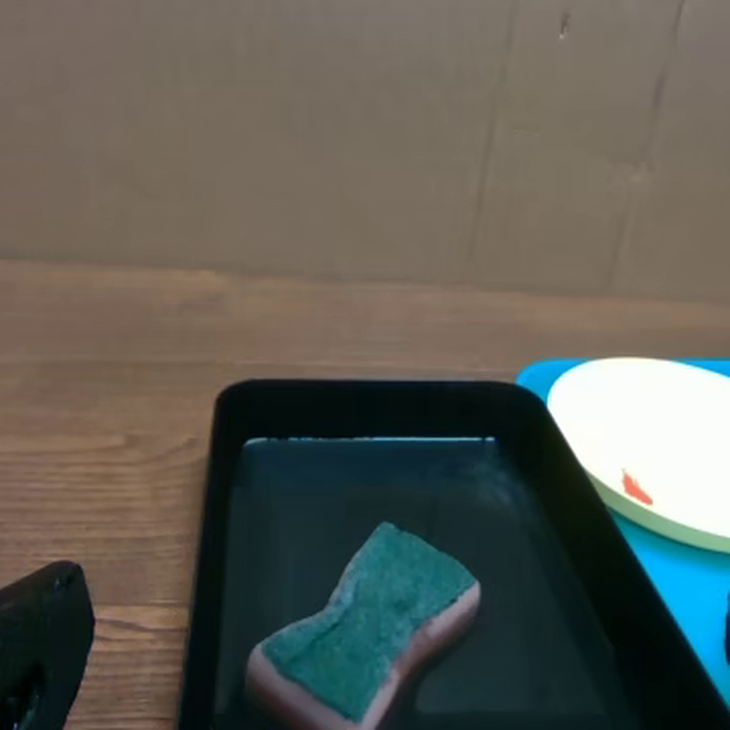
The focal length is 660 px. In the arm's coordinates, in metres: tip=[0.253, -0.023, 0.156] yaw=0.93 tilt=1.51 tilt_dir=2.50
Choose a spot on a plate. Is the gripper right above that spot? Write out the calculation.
Plate: at (708, 463)
Where the gripper would land: below the picture
Error right in the picture ≈ 0.211 m
Error up in the picture ≈ 0.269 m
Picture right, in the arm's axes = (cos(yaw), sin(yaw)) = (cos(0.93), sin(0.93)) = (0.598, 0.802)
Picture up, in the arm's axes = (-sin(yaw), cos(yaw)) = (-0.802, 0.598)
Move = error right · picture right + error up · picture up = 0.211 · (0.598, 0.802) + 0.269 · (-0.802, 0.598) = (-0.090, 0.330) m
New position = tip + move = (0.253, -0.023) + (-0.090, 0.330) = (0.163, 0.307) m
Length of the move = √((-0.090)² + 0.330²) = 0.342 m
Lined up (within 0.02 m)? 0.342 ≥ 0.02, so no
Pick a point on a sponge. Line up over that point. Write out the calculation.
Sponge: at (331, 668)
Where the gripper would land: below the picture
Error right in the picture ≈ -0.011 m
Error up in the picture ≈ 0.088 m
Picture right, in the arm's axes = (cos(yaw), sin(yaw)) = (cos(0.93), sin(0.93)) = (0.598, 0.802)
Picture up, in the arm's axes = (-sin(yaw), cos(yaw)) = (-0.802, 0.598)
Move = error right · picture right + error up · picture up = -0.011 · (0.598, 0.802) + 0.088 · (-0.802, 0.598) = (-0.077, 0.044) m
New position = tip + move = (0.253, -0.023) + (-0.077, 0.044) = (0.176, 0.021) m
Length of the move = √((-0.077)² + 0.044²) = 0.089 m
Lined up before moving (within 0.02 m)? 0.089 ≥ 0.02, so no
